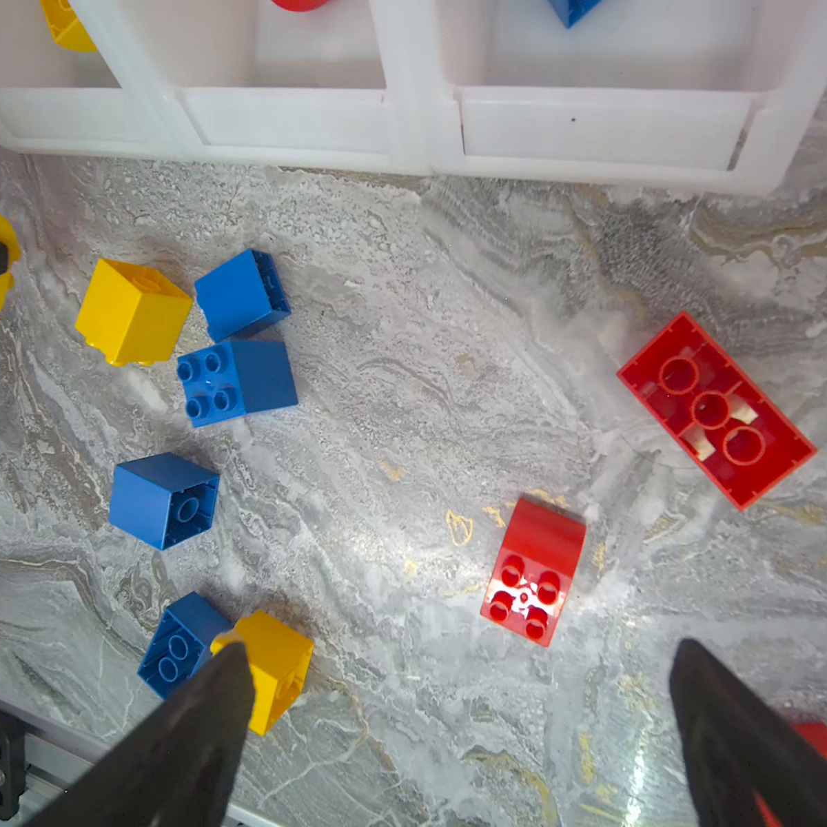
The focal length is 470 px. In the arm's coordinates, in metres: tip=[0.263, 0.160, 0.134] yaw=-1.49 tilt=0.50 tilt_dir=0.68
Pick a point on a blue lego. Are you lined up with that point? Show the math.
Blue lego: at (161, 506)
Going straight down, the gripper lands at: (530, 509)
Offset right in the image: about -0.183 m
Offset up in the image: about -0.006 m
Image right, in the arm's axes = (cos(yaw), sin(yaw)) = (cos(-1.49), sin(-1.49)) = (0.081, -0.997)
Image up, in the arm's axes = (-sin(yaw), cos(yaw)) = (0.997, 0.081)
Move = offset right * image right + offset up * image up = -0.183 * (0.081, -0.997) + (-0.006) * (0.997, 0.081) = (-0.021, 0.182) m
Goal = tip + move = (0.263, 0.160) + (-0.021, 0.182) = (0.242, 0.342) m
Distance to move = sqrt((-0.021)^2 + 0.182^2) = 0.183 m
Lined up (within 0.02 m)? 0.183 >= 0.02, so no
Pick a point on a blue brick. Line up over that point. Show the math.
Blue brick: at (235, 377)
Going straight down, the gripper lands at: (530, 509)
Offset right in the image: about -0.127 m
Offset up in the image: about 0.054 m
Image right, in the arm's axes = (cos(yaw), sin(yaw)) = (cos(-1.49), sin(-1.49)) = (0.081, -0.997)
Image up, in the arm's axes = (-sin(yaw), cos(yaw)) = (0.997, 0.081)
Move = offset right * image right + offset up * image up = -0.127 * (0.081, -0.997) + 0.054 * (0.997, 0.081) = (0.044, 0.131) m
Goal = tip + move = (0.263, 0.160) + (0.044, 0.131) = (0.307, 0.291) m
Distance to move = sqrt(0.044^2 + 0.131^2) = 0.138 m
Already lined up (within 0.02 m)? 0.138 >= 0.02, so no
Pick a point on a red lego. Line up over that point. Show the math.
Red lego: at (717, 415)
Going straight down, the gripper lands at: (530, 509)
Offset right in the image: about 0.070 m
Offset up in the image: about 0.042 m
Image right, in the arm's axes = (cos(yaw), sin(yaw)) = (cos(-1.49), sin(-1.49)) = (0.081, -0.997)
Image up, in the arm's axes = (-sin(yaw), cos(yaw)) = (0.997, 0.081)
Move = offset right * image right + offset up * image up = 0.070 * (0.081, -0.997) + 0.042 * (0.997, 0.081) = (0.048, -0.066) m
Goal = tip + move = (0.263, 0.160) + (0.048, -0.066) = (0.311, 0.094) m
Distance to move = sqrt(0.048^2 + (-0.066)^2) = 0.082 m
Already lined up (within 0.02 m)? 0.082 >= 0.02, so no
